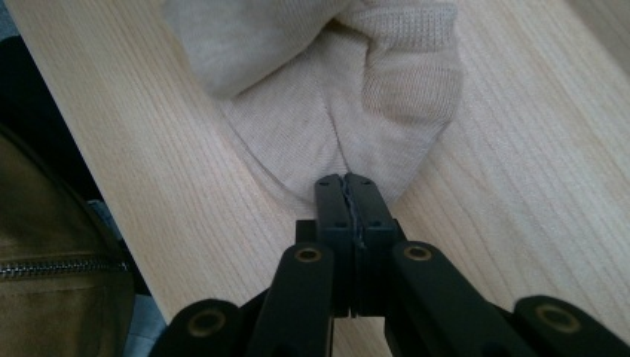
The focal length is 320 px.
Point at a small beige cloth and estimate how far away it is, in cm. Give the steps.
Location: (329, 76)
Endpoints: (217, 104), (456, 104)
Span in the image = 456 - 217 = 239 px
True span ≈ 8.0 cm
Depth = focal length × true span / span in the image = 320 × 8.0 / 239 = 10.7 cm
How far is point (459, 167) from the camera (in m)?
0.107
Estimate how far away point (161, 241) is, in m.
0.119
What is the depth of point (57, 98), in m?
0.129
